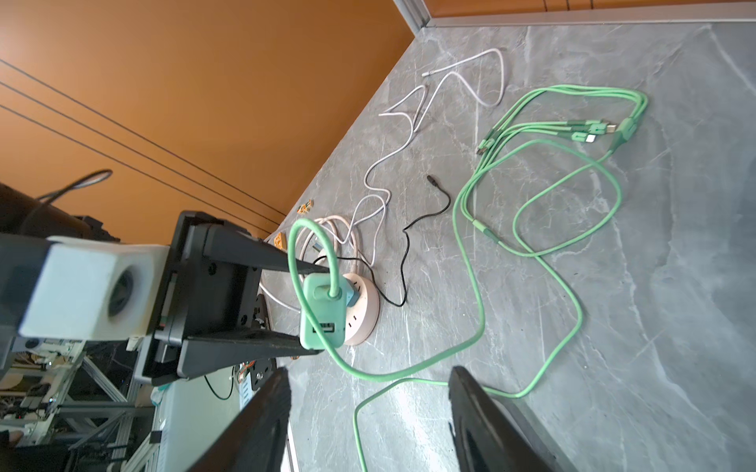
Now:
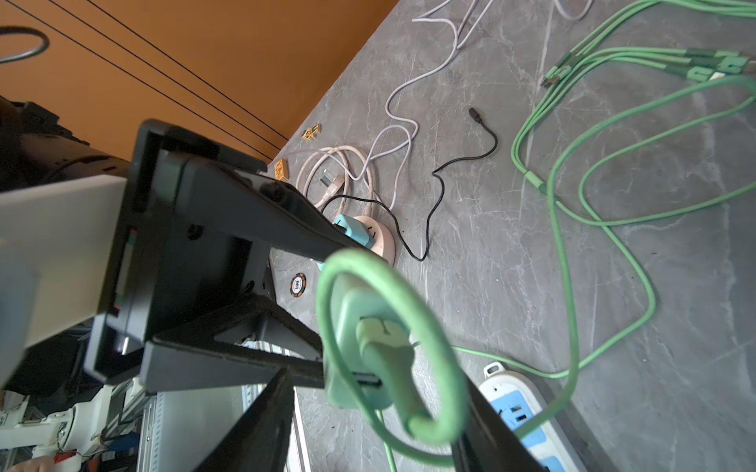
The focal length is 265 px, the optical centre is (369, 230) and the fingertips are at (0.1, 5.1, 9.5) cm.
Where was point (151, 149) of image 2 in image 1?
[185, 226]
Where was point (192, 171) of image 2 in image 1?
[213, 230]
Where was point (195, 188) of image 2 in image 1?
[215, 240]
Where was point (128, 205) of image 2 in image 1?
[172, 259]
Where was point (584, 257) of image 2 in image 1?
[526, 284]
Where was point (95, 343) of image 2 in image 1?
[144, 356]
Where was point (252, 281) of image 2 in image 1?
[245, 316]
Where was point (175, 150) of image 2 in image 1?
[199, 224]
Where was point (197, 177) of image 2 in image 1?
[217, 233]
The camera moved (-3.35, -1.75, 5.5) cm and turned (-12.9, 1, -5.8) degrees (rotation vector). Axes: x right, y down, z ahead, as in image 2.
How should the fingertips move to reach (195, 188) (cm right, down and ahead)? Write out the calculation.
Match in image 1: (215, 240)
Lens distortion: small, but non-square pixels can throw off triangulation
Depth ~ 9.5 cm
Right of the camera = (x - centre x) * depth / focal length = (195 - 369) * 9.5 / 265 = -6.2 cm
Down from the camera = (y - centre y) * depth / focal length = (188 - 230) * 9.5 / 265 = -1.5 cm
Offset = (right, down, depth) - fingertips = (-6.2, -1.5, 9.5) - (0.1, 5.1, 9.5) = (-6.3, -6.6, 0.0) cm
Between the fingers? no
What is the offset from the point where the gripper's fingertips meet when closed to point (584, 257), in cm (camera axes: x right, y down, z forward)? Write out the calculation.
Match in image 1: (526, 284)
Lens distortion: small
Corrected for the turn = (526, 284) rotated by (12.9, -1, 5.8) degrees = (513, 238)
Disparity in x = 513 - 584 = -71 px
Pixels from centre = 513 - 369 = 144 px
Depth = (focal length * move right - pixels from centre * move ahead) / disparity = (265 * (-3.35) - 144 * 5.5) / (-71) = (-887.75 - 792) / (-71) = -1679.75 / (-71) = 23.7 cm
Right of the camera = (x - centre x) * depth / focal length = (584 - 369) * 23.7 / 265 = 19.2 cm
Down from the camera = (y - centre y) * depth / focal length = (257 - 230) * 23.7 / 265 = 2.4 cm
Offset = (right, down, depth) - fingertips = (19.2, 2.4, 23.7) - (0.1, 5.1, 9.5) = (19.1, -2.7, 14.2) cm
Between the fingers? no
